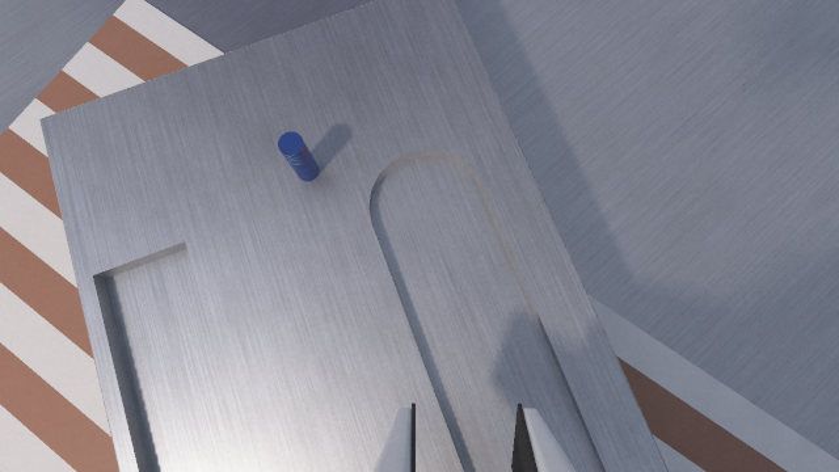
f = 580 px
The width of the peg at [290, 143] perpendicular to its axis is 7 mm.
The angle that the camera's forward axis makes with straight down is 14 deg.
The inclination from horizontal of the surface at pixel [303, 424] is 0 deg.
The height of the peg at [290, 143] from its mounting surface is 20 mm.
